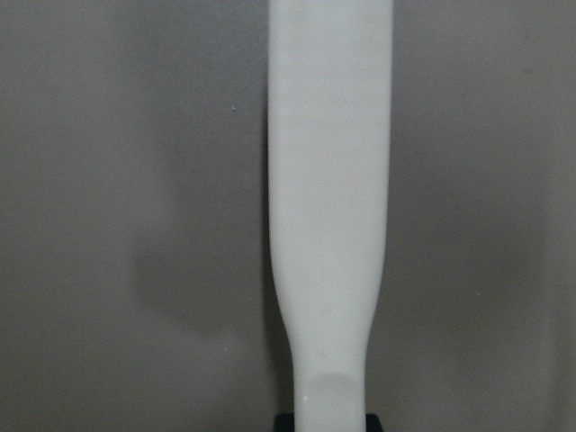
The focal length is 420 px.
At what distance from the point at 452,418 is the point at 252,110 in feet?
0.596

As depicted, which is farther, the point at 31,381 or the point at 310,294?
the point at 31,381

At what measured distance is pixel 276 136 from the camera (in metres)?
0.125

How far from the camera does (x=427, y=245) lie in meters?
0.204

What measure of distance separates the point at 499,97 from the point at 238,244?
14.5 cm

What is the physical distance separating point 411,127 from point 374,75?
8.6 cm

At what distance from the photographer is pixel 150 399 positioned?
0.670 ft

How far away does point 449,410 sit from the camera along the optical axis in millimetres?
208

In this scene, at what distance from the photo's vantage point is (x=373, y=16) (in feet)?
0.395

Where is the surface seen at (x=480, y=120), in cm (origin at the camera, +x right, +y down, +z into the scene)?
(9.2, -4.6, 20.1)

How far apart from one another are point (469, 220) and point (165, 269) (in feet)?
0.492

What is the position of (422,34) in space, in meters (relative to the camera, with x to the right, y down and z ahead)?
(0.063, -0.086, 0.198)

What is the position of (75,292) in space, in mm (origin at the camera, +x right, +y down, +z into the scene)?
(-103, 38, 201)

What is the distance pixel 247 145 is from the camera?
7.81 inches

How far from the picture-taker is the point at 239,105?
0.197m

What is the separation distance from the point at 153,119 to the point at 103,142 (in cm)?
2.6

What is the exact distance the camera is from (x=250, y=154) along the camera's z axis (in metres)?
0.199

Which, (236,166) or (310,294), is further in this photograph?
(236,166)

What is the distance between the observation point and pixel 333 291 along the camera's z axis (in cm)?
12.4

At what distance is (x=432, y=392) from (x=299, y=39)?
17.9 cm

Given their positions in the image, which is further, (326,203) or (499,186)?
(499,186)
